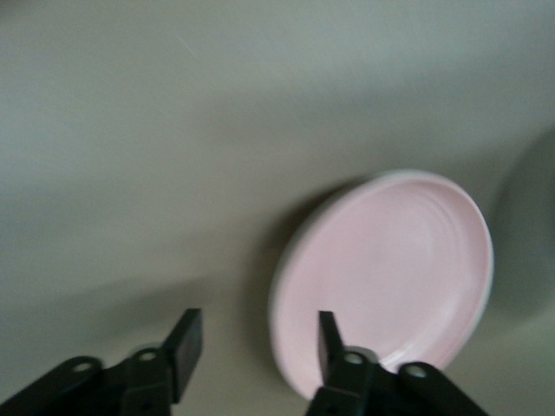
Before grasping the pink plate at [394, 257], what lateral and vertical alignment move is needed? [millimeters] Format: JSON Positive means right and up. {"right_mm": 101, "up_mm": 16}
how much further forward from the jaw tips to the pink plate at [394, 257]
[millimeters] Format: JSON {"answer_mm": 105}
